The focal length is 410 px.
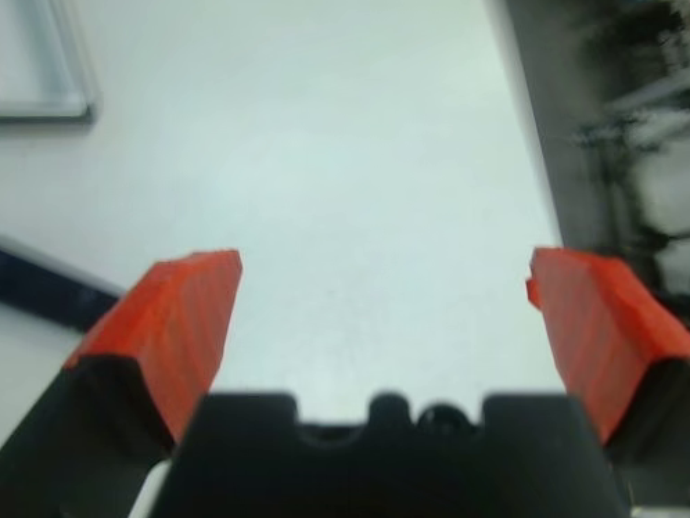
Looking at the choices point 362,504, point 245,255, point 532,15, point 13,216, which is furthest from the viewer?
point 532,15

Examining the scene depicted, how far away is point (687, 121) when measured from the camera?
2.30 meters

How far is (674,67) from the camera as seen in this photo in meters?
2.58

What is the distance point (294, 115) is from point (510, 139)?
336mm

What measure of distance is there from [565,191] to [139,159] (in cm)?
254.6

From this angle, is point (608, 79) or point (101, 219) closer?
point (101, 219)

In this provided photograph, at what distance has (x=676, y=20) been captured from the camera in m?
2.48

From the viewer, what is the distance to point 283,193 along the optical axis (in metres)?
0.31

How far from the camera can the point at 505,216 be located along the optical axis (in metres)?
0.50

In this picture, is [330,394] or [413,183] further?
[413,183]

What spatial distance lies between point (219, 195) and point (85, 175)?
7.1cm

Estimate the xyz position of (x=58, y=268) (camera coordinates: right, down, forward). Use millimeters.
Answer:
(-131, 5, 202)

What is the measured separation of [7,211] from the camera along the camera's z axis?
21.1 cm

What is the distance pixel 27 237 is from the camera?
0.21m

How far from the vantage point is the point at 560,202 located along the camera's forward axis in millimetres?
2309

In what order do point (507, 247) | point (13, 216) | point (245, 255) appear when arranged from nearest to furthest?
1. point (13, 216)
2. point (245, 255)
3. point (507, 247)

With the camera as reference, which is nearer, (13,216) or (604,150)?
(13,216)

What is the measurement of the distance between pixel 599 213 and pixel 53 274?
9.513 ft

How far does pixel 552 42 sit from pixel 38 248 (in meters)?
3.00

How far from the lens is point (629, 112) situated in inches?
97.70

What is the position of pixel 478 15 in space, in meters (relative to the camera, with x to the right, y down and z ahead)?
(0.173, -0.312, 0.546)

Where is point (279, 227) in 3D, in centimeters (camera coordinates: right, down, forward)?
(-4.6, -2.1, 30.1)

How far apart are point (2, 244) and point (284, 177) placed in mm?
165
